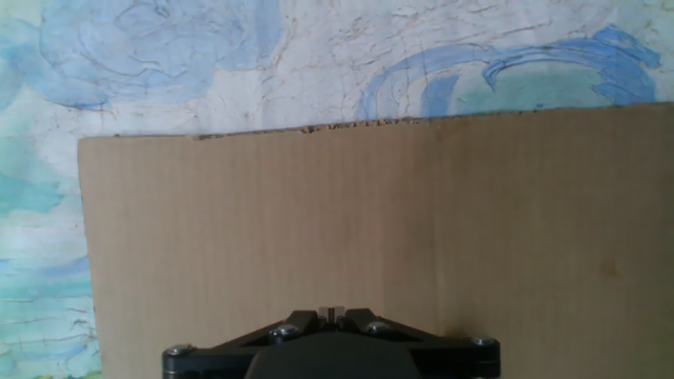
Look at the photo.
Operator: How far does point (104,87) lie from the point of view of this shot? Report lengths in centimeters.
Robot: 30.5 centimetres
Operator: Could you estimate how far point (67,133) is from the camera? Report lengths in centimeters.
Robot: 30.9 centimetres
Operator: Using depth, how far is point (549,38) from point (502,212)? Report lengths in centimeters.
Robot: 11.4 centimetres
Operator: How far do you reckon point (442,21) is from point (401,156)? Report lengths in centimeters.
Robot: 8.8 centimetres
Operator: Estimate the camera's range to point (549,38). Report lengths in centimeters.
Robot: 30.2 centimetres
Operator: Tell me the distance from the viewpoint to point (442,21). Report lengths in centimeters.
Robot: 30.1 centimetres
